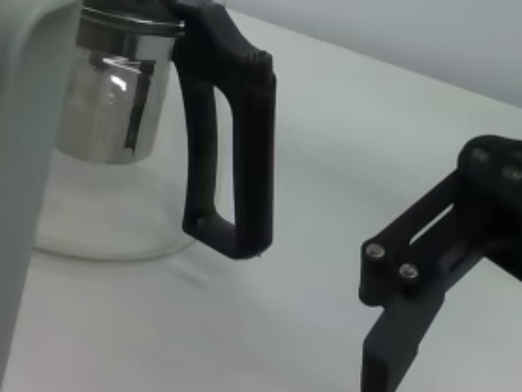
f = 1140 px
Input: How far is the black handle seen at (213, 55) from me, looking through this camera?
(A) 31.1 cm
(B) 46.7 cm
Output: (B)
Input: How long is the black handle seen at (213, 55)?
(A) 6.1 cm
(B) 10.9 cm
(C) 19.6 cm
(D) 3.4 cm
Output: (B)
